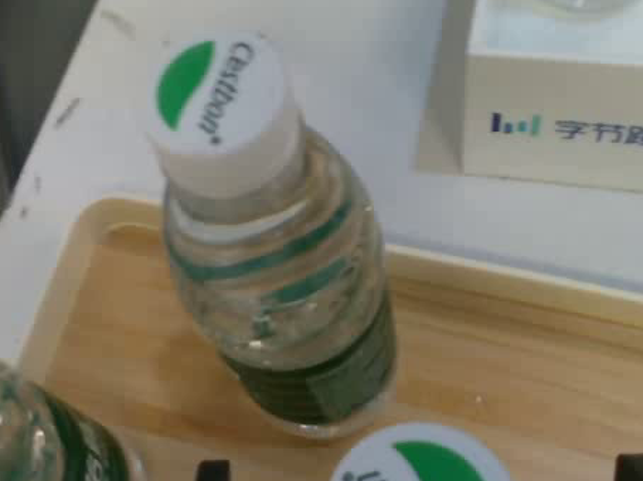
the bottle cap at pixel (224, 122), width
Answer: 3.0 cm
